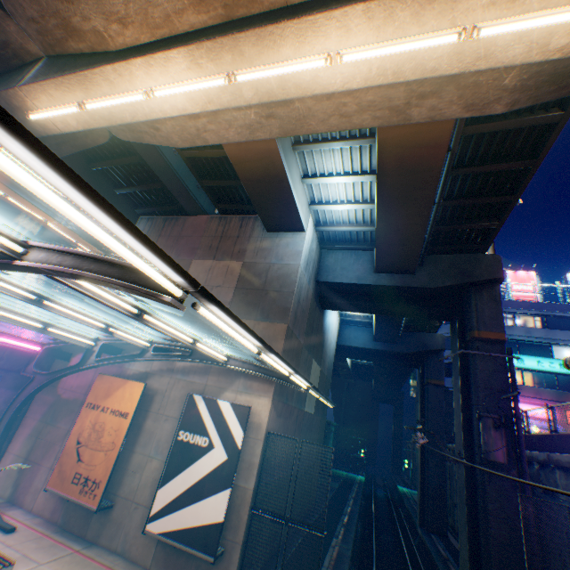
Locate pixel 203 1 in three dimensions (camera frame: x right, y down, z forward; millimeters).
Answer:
(-1750, -6092, 6121)

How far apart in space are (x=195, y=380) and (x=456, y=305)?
14.0 metres

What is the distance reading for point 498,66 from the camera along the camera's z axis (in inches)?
220

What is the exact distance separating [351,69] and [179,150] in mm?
9470

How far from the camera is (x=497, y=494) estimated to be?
37.0ft

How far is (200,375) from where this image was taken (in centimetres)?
1224

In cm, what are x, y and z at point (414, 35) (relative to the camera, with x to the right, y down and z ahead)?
(247, -476, 543)

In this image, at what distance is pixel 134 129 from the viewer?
1021cm

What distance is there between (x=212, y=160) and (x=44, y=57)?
20.7ft

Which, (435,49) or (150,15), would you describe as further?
(150,15)

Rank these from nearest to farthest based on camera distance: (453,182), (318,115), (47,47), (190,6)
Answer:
1. (190,6)
2. (318,115)
3. (47,47)
4. (453,182)

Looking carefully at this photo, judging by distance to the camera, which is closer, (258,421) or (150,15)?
(150,15)

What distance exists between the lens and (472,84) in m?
6.48

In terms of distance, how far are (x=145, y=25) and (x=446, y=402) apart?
36204mm

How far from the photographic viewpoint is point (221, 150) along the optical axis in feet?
40.8

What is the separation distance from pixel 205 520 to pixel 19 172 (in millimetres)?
10955

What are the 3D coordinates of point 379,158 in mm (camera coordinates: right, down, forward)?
(3206, -4290, 9633)

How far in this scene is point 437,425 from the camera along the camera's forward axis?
24094 millimetres

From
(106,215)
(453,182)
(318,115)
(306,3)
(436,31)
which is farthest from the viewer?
(453,182)

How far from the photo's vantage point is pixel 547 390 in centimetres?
2678

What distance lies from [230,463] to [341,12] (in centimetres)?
1224

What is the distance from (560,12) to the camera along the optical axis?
4777mm

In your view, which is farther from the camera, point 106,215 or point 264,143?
point 264,143
